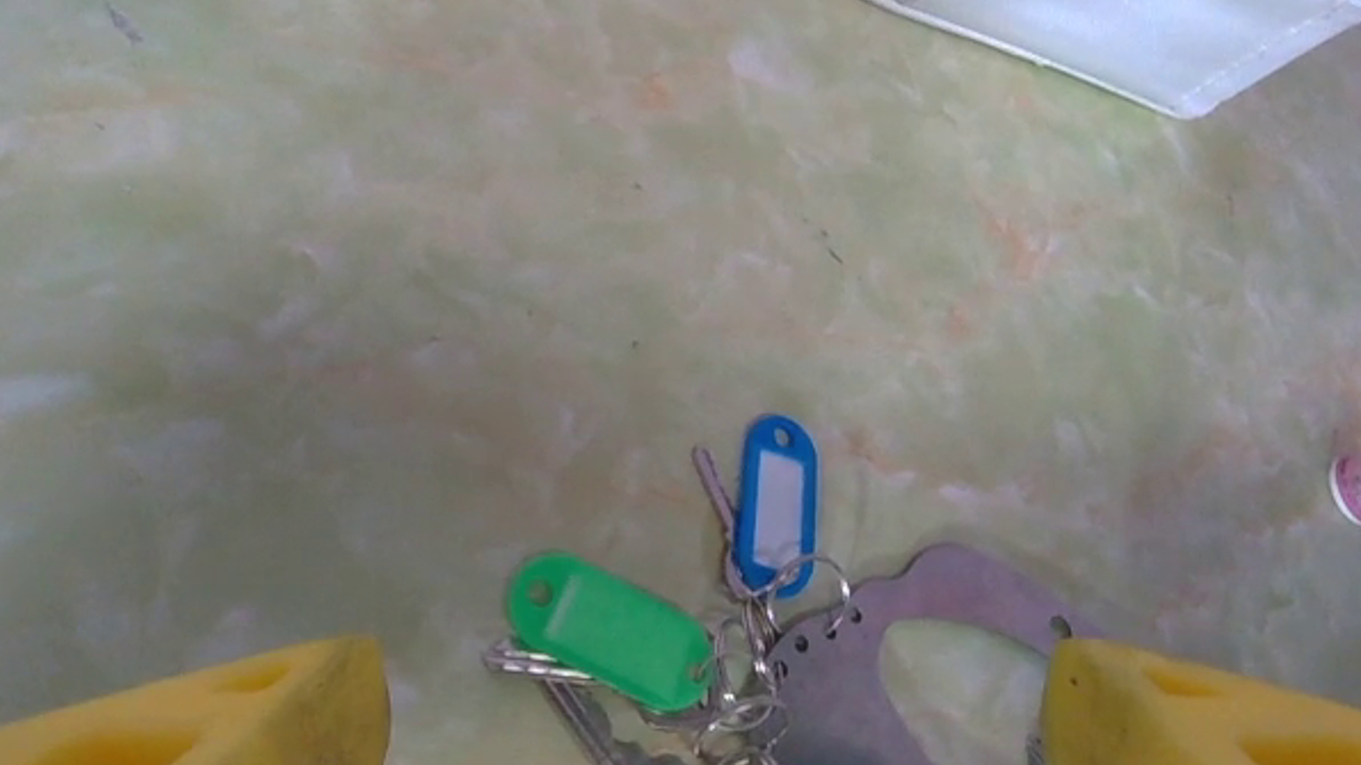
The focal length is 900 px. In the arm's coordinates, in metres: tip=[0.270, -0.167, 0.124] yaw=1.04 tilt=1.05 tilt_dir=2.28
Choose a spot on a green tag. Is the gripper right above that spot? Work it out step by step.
Green tag: pixel (574, 610)
Going straight down, the gripper lands at: (448, 692)
Error right in the picture ≈ 0.023 m
Error up in the picture ≈ 0.018 m
Picture right, in the arm's axes = (cos(yaw), sin(yaw)) = (cos(1.04), sin(1.04)) = (0.506, 0.862)
Picture up, in the arm's axes = (-sin(yaw), cos(yaw)) = (-0.862, 0.506)
Move = error right × picture right + error up × picture up = 0.023 × (0.506, 0.862) + 0.018 × (-0.862, 0.506) = (-0.004, 0.029) m
Target = tip + move = (0.270, -0.167) + (-0.004, 0.029) = (0.266, -0.138) m
Distance to move = √((-0.004)² + 0.029²) = 0.029 m
Lined up (within 0.02 m)? 0.029 ≥ 0.02, so no
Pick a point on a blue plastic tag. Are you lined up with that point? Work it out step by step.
Blue plastic tag: pixel (772, 535)
Going straight down, the gripper lands at: (448, 692)
Error right in the picture ≈ 0.075 m
Error up in the picture ≈ 0.042 m
Picture right, in the arm's axes = (cos(yaw), sin(yaw)) = (cos(1.04), sin(1.04)) = (0.506, 0.862)
Picture up, in the arm's axes = (-sin(yaw), cos(yaw)) = (-0.862, 0.506)
Move = error right × picture right + error up × picture up = 0.075 × (0.506, 0.862) + 0.042 × (-0.862, 0.506) = (0.002, 0.086) m
Target = tip + move = (0.270, -0.167) + (0.002, 0.086) = (0.272, -0.081) m
Distance to move = √(0.002² + 0.086²) = 0.086 m
Lined up (within 0.02 m)? 0.086 ≥ 0.02, so no
